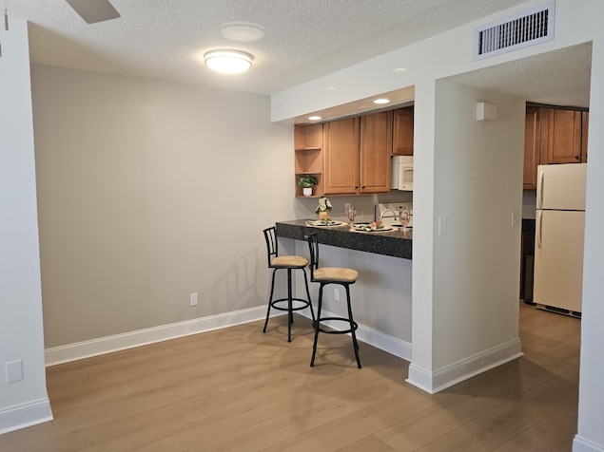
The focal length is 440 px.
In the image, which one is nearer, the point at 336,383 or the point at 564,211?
the point at 336,383

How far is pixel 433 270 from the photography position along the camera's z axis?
9.76ft

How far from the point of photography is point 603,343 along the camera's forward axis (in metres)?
2.11

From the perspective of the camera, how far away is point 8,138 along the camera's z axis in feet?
8.27

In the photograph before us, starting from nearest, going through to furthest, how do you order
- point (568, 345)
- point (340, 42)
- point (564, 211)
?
point (340, 42), point (568, 345), point (564, 211)

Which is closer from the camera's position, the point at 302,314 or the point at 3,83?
the point at 3,83

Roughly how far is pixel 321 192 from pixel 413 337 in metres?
2.16

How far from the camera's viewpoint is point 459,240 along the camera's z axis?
3130mm

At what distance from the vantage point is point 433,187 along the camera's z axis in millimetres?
2921

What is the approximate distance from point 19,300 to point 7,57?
141 centimetres

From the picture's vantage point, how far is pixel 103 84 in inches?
145

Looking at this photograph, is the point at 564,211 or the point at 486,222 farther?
the point at 564,211

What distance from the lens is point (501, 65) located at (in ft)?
8.31

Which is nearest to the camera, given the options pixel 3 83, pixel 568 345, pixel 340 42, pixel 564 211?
pixel 3 83

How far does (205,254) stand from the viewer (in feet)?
14.2

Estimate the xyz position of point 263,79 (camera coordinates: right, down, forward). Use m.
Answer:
(-0.35, -1.33, 3.94)

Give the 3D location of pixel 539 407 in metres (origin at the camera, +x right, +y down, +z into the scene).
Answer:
(1.52, 1.16, 2.79)

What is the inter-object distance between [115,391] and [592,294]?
3.03 m

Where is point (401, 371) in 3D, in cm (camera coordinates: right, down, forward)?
(76, 112, 335)

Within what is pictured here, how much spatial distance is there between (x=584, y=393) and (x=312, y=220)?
3.09 metres

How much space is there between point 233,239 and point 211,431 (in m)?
2.20

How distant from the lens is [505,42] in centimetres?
242

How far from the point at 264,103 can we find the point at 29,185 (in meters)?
2.60
